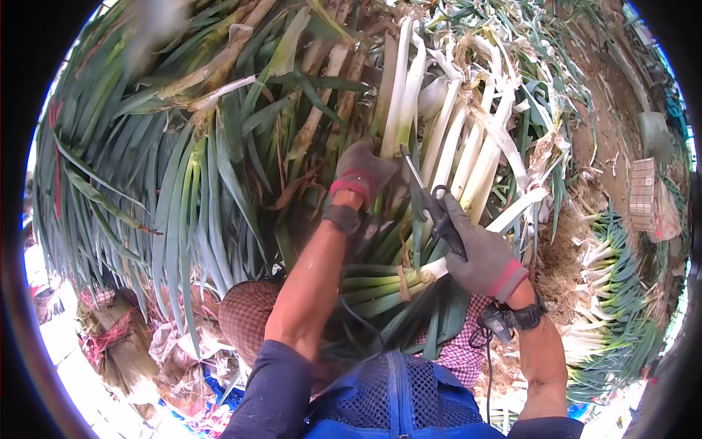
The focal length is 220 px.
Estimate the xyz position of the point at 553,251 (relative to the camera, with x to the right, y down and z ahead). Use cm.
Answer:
(75.9, 11.5, 66.4)

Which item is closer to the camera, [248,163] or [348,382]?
[348,382]

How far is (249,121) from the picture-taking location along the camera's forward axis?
28.7 centimetres

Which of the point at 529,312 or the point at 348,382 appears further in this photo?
the point at 348,382

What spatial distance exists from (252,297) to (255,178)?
204mm

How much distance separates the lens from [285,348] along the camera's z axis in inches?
8.76

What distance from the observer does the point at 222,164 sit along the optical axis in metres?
0.294

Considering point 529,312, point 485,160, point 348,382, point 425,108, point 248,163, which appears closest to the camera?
point 529,312

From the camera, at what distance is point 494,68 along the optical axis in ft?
1.185

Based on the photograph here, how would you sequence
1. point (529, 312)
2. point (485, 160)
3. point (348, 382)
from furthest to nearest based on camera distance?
point (485, 160) > point (348, 382) > point (529, 312)

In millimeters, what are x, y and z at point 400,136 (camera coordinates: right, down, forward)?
(62, -156, 380)

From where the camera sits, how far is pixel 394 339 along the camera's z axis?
0.407 metres

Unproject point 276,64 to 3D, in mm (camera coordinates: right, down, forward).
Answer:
(-135, -239, 256)

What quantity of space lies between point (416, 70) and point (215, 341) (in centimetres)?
120.0

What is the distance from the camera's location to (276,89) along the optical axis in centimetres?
33.4

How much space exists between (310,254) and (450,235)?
0.196 metres

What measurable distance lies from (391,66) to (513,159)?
1.027ft

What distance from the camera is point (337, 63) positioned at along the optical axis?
334mm

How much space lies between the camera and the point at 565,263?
58.4cm

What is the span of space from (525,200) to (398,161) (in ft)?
0.949

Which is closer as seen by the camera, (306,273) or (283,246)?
(306,273)

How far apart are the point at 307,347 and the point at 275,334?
44mm

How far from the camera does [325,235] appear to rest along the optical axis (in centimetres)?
29.1
